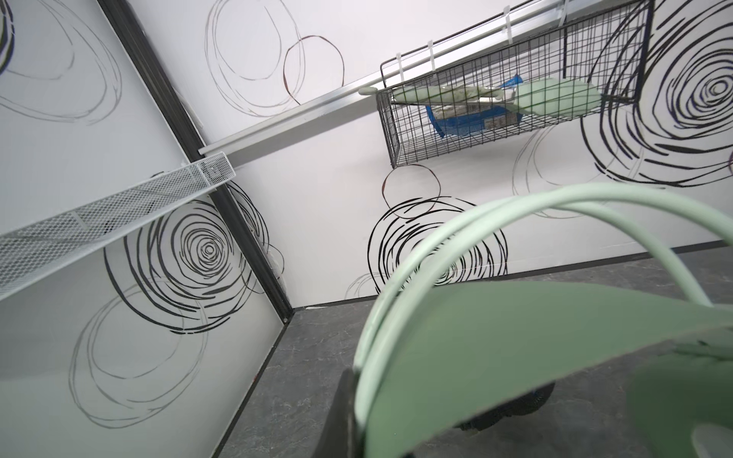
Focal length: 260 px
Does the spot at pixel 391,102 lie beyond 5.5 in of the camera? yes
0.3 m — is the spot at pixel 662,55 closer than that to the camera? no
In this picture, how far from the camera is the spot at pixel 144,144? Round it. 48 cm
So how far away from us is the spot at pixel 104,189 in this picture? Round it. 41 cm
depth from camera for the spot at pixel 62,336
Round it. 33 cm
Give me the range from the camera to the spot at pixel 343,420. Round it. 7 cm
